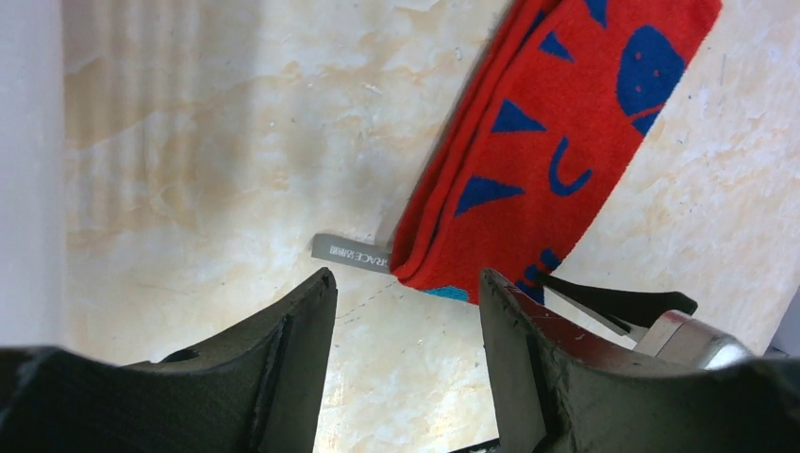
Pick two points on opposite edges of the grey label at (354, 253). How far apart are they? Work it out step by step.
True size ≈ 4.6 cm
Opposite edges: (311, 243), (388, 261)
Size in the image = sqrt((388 - 311)^2 + (261 - 243)^2) = 79 px
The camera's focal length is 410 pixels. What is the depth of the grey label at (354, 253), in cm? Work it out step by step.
Depth = focal length * true size / size in the image = 410 * 4.6 / 79 = 23.9 cm
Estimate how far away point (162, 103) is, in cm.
16.4
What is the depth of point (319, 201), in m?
0.208
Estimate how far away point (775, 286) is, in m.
0.515
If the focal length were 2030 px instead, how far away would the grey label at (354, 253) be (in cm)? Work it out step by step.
Depth = focal length * true size / size in the image = 2030 * 4.6 / 79 = 118.2 cm
